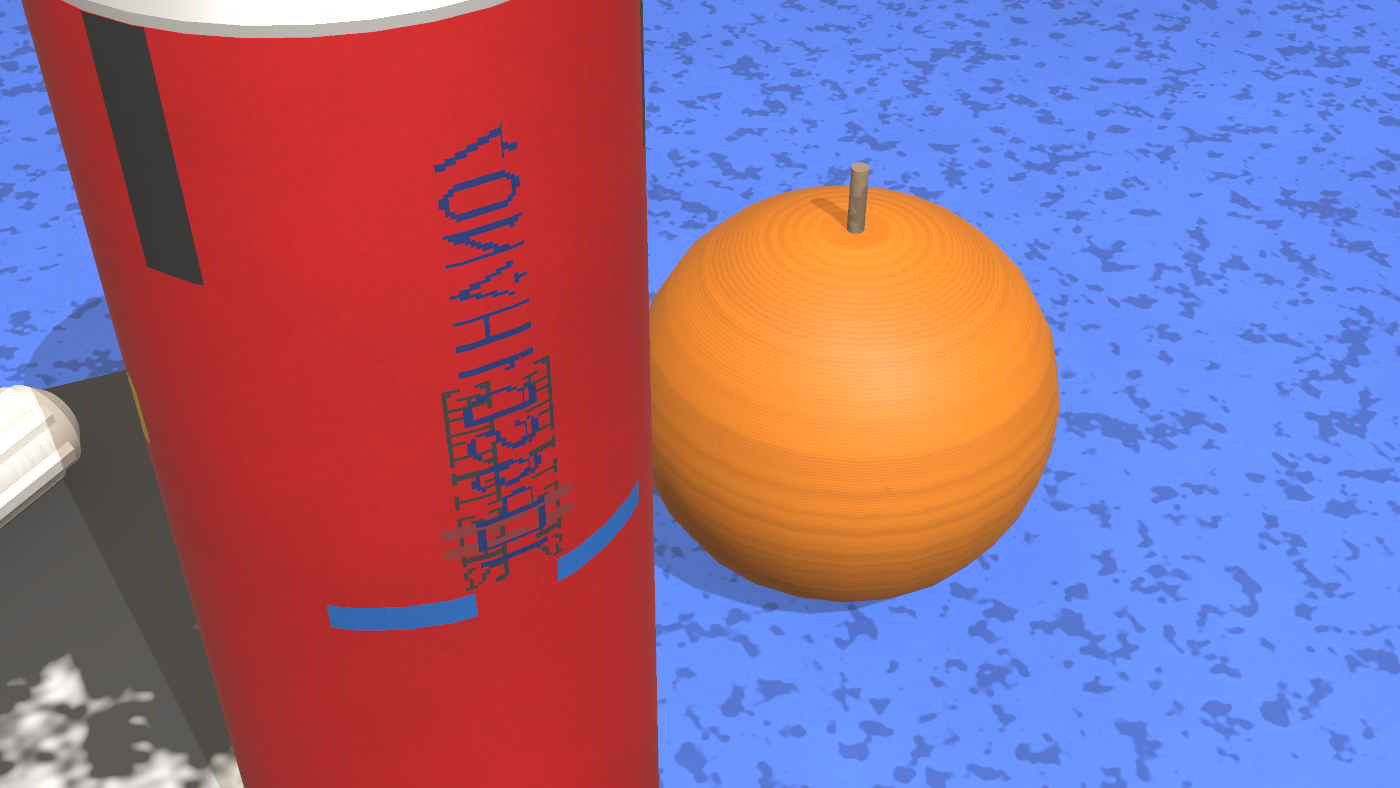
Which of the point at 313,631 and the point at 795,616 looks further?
the point at 795,616

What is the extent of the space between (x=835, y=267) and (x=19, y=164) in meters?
0.22

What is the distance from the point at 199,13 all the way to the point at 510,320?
1.45 inches

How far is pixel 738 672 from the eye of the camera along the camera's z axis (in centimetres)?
24.3

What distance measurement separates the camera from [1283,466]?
280mm

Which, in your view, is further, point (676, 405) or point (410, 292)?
point (676, 405)

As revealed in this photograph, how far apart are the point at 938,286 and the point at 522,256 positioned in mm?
98

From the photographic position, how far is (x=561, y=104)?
0.433 feet

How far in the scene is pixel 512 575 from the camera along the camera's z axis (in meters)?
0.16

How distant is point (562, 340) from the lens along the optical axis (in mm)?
146

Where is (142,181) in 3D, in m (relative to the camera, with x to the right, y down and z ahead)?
(-0.045, -0.017, 0.130)

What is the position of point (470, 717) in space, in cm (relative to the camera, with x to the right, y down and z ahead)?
(-2.4, 3.4, 16.8)

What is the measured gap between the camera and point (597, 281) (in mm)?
147

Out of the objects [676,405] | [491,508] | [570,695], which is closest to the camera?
[491,508]

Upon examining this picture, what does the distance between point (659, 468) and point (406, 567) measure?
0.09 m

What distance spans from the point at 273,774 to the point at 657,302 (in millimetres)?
92

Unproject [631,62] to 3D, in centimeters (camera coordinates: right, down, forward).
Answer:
(-0.6, -2.9, 14.1)

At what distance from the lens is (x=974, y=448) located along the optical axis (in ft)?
0.72

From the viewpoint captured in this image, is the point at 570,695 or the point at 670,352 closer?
the point at 570,695

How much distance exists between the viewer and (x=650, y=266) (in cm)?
32.6

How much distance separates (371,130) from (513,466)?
39 mm

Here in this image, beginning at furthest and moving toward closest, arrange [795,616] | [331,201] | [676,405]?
1. [795,616]
2. [676,405]
3. [331,201]

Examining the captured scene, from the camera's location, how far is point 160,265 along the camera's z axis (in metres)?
0.14
